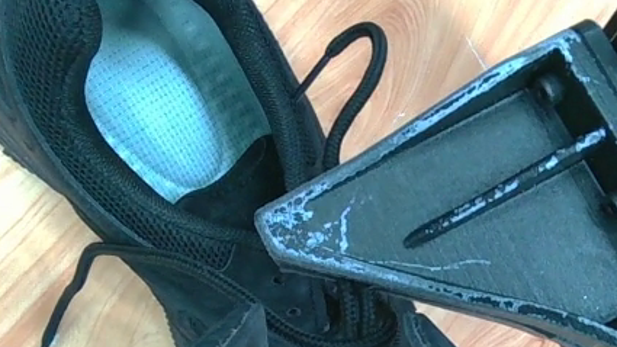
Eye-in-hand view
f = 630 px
Would a rightward sideways sweep of the gripper, in the camera's view, be the direction that could clip the black shoe at pixel column 111, row 64? -> no
If the robot shifts sideways to the camera's left, does it go toward or away from the black shoe at pixel column 111, row 64? -> toward
